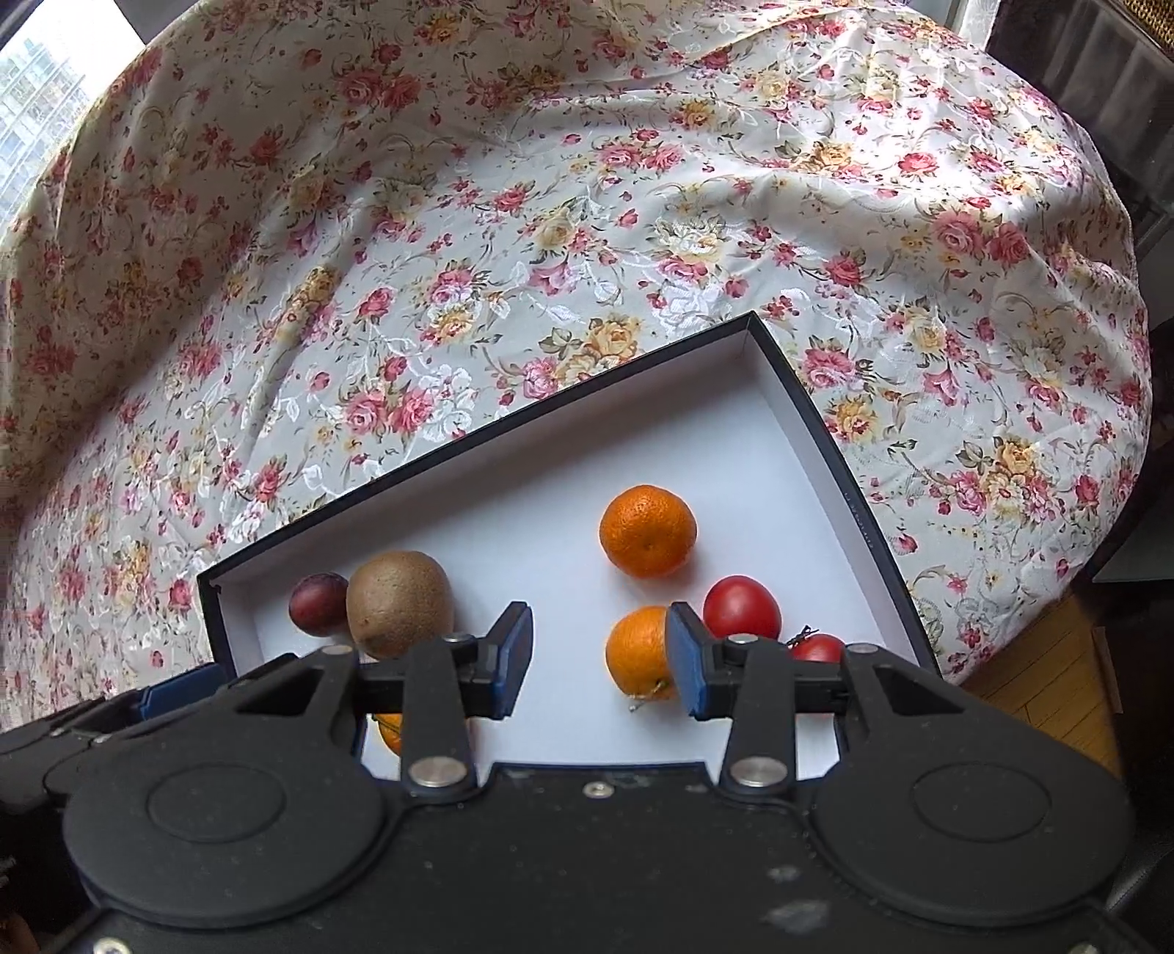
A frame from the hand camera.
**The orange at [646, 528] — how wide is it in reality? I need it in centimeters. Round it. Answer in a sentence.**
To fit around the orange at [646, 528], the fingers should spread 4 cm.

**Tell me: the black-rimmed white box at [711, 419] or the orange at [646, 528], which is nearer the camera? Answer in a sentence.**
Between the black-rimmed white box at [711, 419] and the orange at [646, 528], the lens is nearest to the orange.

